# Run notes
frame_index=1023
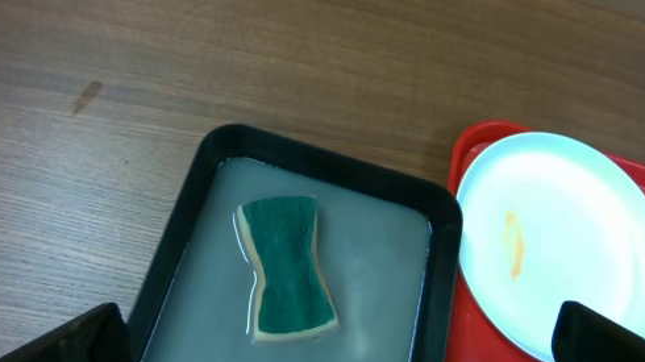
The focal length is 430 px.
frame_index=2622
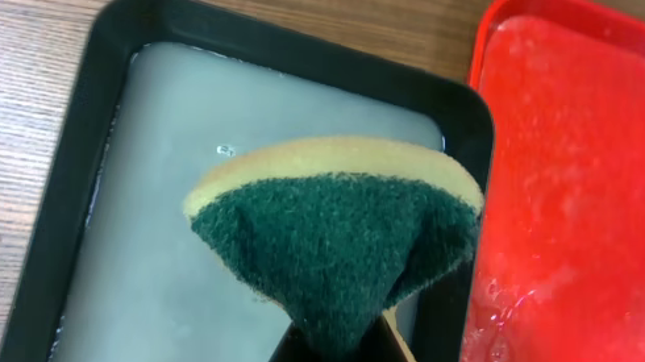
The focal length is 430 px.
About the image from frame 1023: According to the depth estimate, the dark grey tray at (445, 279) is 28.9 centimetres from the camera.
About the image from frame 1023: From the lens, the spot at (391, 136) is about 35.9 centimetres away.
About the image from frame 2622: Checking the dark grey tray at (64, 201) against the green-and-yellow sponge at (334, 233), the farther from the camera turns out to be the dark grey tray.
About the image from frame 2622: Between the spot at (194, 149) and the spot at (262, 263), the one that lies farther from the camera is the spot at (194, 149).
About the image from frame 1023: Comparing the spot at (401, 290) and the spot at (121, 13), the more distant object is the spot at (121, 13).
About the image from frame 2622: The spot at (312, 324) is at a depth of 7.5 centimetres.
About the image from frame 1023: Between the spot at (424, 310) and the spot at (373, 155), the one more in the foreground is the spot at (424, 310).
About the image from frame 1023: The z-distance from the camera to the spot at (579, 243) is 34.0 centimetres.
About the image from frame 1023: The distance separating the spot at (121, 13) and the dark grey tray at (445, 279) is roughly 33.8 centimetres.
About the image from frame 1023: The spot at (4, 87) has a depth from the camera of 32.7 centimetres.
